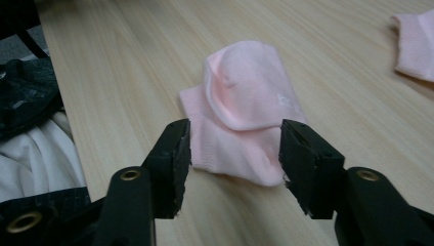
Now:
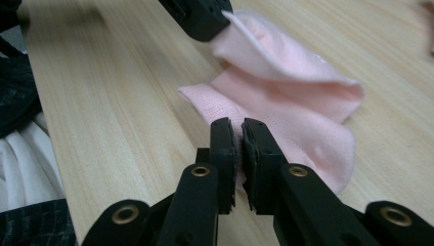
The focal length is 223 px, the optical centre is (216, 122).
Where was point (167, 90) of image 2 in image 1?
[172, 97]
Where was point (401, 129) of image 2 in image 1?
[365, 134]
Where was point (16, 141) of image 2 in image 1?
[40, 137]
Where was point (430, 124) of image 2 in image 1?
[388, 130]
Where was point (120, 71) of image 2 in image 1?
[132, 79]
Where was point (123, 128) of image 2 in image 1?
[134, 128]
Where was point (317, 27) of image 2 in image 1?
[302, 45]
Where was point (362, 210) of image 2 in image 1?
hidden
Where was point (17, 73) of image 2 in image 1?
[40, 78]
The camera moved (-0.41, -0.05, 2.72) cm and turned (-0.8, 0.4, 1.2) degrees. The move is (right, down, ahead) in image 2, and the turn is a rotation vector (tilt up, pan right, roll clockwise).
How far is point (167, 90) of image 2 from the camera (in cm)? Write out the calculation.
Same point in image 1: (172, 97)
Lens distortion: small
Corrected for the turn = (172, 97) rotated by (0.8, -0.4, -1.2) degrees = (170, 95)
Disparity in y = 95 - 90 = 5 px, too small to triangulate
Estimated depth: about 15.4 cm
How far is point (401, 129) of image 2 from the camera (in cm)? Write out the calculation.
Same point in image 1: (365, 134)
Lens distortion: small
Corrected for the turn = (365, 134) rotated by (0.8, -0.4, -1.2) degrees = (363, 128)
Disparity in x = 363 - 401 = -38 px
Pixels from centre = 363 - 216 = 147 px
Depth = (focal length * move right - pixels from centre * move ahead) / disparity = (223 * (-0.41) - 147 * 2.72) / (-38) = (-91.43 - 399.84) / (-38) = -491.27 / (-38) = 12.9 cm
